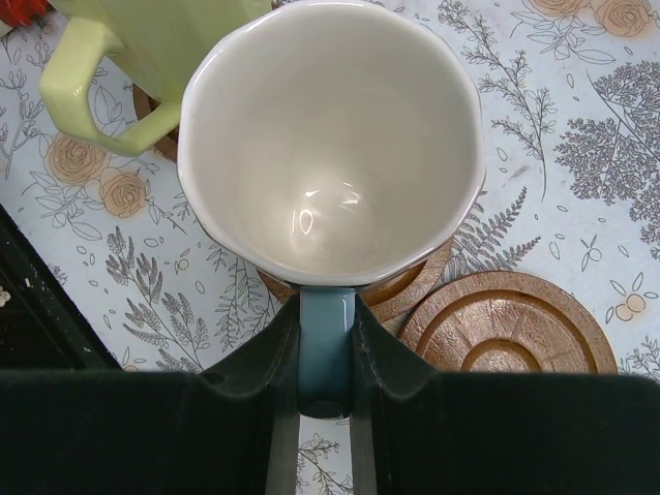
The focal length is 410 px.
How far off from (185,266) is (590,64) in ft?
0.845

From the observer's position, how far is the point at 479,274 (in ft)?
0.683

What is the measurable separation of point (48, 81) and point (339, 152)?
98 mm

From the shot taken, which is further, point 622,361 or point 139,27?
point 622,361

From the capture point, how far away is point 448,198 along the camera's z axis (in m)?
0.117

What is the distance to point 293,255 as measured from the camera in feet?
0.510

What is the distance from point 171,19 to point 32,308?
0.189m

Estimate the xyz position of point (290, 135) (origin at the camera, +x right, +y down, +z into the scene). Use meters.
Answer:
(-0.014, -0.040, 0.144)

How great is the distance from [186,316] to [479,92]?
209mm

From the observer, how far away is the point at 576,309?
20.1 cm

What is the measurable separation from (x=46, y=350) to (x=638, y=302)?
0.323m

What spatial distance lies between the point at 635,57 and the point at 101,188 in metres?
0.318

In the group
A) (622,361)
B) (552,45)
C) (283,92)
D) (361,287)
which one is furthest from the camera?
(552,45)

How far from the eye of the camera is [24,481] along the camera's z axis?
2.9 cm

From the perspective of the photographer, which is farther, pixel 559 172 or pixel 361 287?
pixel 559 172

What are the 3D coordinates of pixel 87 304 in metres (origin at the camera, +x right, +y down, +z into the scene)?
(-0.139, 0.033, 0.230)

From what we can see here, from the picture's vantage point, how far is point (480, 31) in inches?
9.39

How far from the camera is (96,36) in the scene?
13.2 cm

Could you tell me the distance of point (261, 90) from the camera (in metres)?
0.127

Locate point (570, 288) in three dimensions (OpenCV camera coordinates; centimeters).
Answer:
(12.7, 2.2, 21.3)

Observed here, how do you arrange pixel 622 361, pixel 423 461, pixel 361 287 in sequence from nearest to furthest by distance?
pixel 423 461
pixel 361 287
pixel 622 361

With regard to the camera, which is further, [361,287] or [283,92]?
[283,92]

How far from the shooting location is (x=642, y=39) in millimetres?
231
